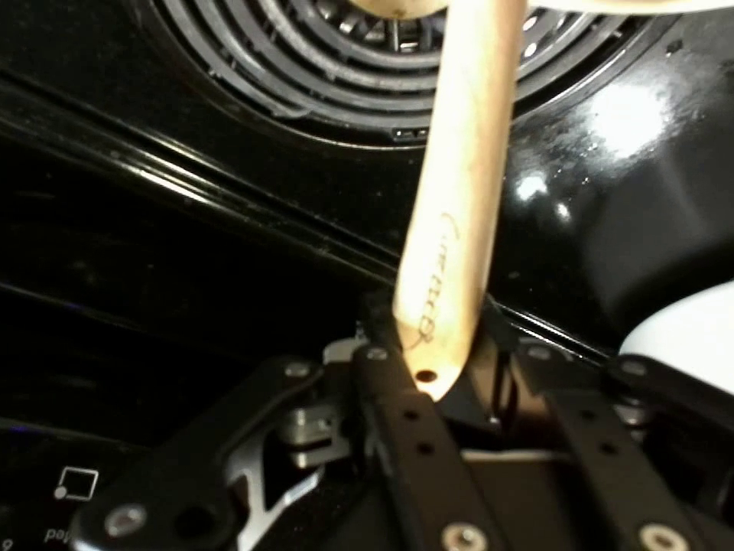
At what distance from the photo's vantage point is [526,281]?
0.426m

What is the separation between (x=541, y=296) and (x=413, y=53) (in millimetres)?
265

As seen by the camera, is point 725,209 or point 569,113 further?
point 725,209

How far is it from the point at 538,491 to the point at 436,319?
6.7 cm

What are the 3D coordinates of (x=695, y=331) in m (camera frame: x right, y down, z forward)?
(0.223, 0.038, 0.400)

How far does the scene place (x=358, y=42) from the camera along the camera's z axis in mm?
231

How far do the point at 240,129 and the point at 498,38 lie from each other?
0.172m

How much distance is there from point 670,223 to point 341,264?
210mm

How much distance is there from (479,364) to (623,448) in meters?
0.063

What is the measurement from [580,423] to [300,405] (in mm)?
51

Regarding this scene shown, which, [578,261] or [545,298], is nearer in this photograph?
[578,261]

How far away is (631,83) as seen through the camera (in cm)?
27.0

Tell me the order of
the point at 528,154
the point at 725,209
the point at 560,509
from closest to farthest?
the point at 560,509 → the point at 528,154 → the point at 725,209

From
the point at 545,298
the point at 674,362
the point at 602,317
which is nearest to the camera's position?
the point at 674,362

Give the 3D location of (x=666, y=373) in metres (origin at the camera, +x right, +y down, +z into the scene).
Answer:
(0.063, 0.021, 0.124)

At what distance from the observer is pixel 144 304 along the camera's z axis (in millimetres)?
376

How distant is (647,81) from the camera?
0.270 m

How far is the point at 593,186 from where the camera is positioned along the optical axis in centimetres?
33.5

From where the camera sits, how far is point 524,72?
0.811ft

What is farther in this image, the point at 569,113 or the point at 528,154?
the point at 528,154

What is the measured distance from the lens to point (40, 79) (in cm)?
25.3

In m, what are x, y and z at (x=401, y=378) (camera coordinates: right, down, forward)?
(0.007, 0.021, 0.116)

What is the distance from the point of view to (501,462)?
9.7 centimetres
